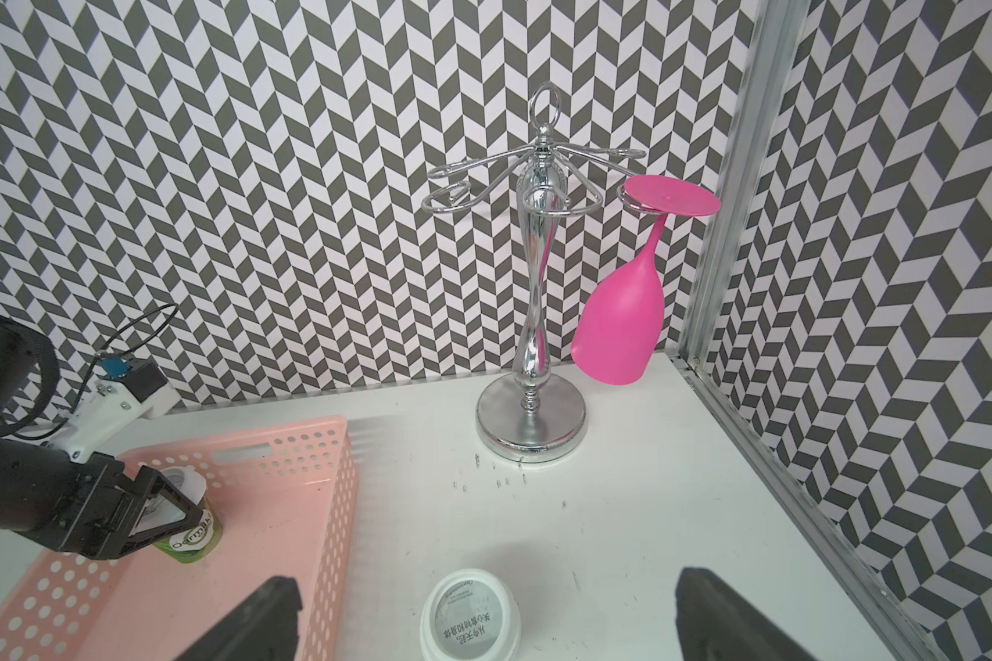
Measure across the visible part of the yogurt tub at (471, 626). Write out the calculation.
Actual span ≈ 7.1 cm
Opposite edges: (422, 610), (518, 649)
Apparent span = √((518 − 422)² + (649 − 610)²) = 104 px
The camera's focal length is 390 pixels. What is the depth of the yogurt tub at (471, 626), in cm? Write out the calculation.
Distance from the camera = focal length × actual span ÷ apparent span = 390 × 7.1 ÷ 104 = 26.6 cm
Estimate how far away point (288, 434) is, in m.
0.43
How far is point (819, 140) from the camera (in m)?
0.40
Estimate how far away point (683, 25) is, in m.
0.40
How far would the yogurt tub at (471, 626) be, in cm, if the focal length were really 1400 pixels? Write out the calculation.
Distance from the camera = focal length × actual span ÷ apparent span = 1400 × 7.1 ÷ 104 = 95.6 cm
